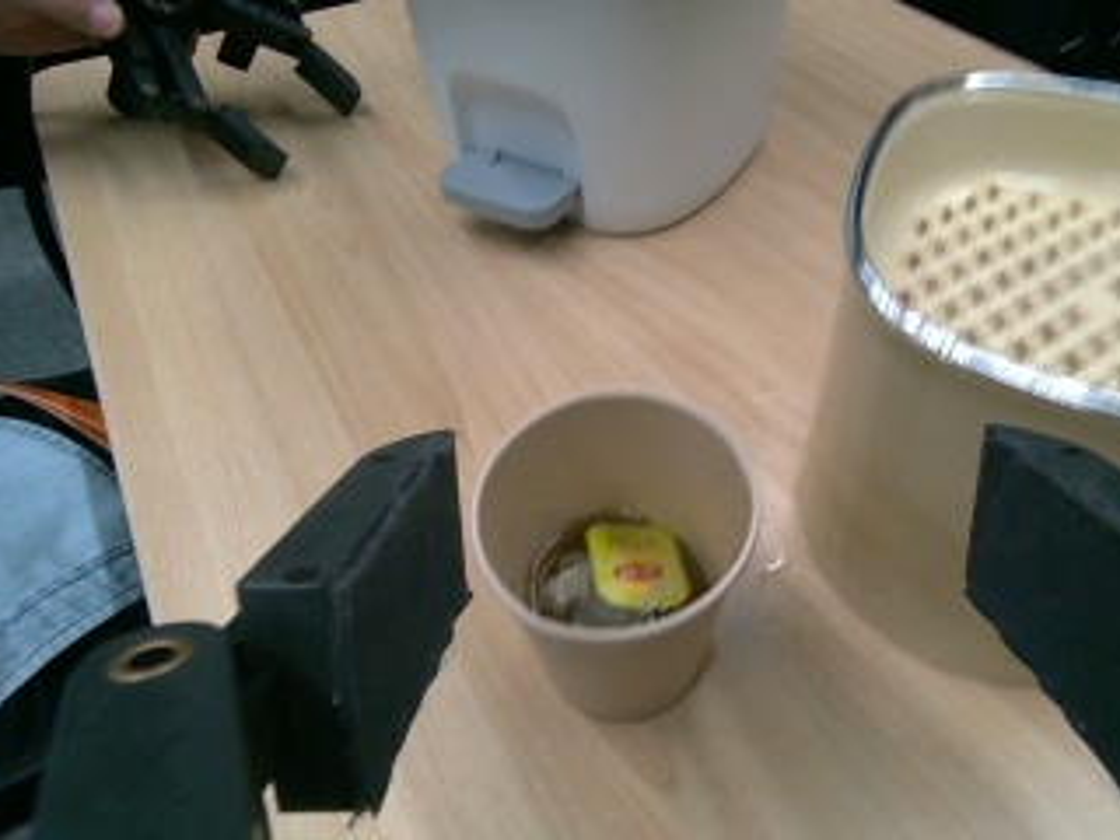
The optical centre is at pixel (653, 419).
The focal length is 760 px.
Query: What are the camera-frame x, y, z coordinates of the yellow tag, in m? The axes are x right, y down, z forward.
Result: (-0.003, 0.049, 0.228)
Query: What is the position of the cup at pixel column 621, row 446 expressed in the camera frame? Axes: x right, y down, z forward. Answer in m.
Result: (-0.009, 0.008, 0.225)
